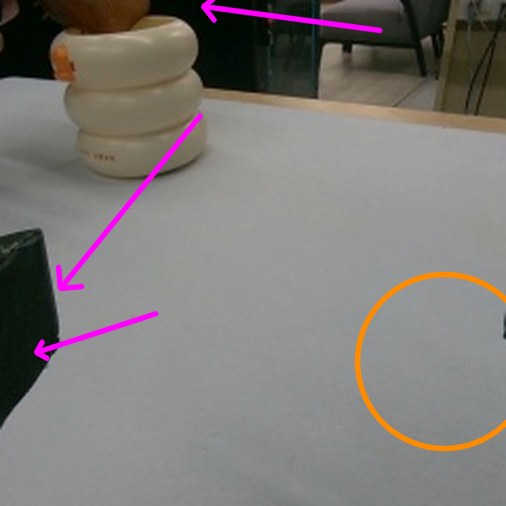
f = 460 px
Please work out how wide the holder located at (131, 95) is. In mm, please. 98
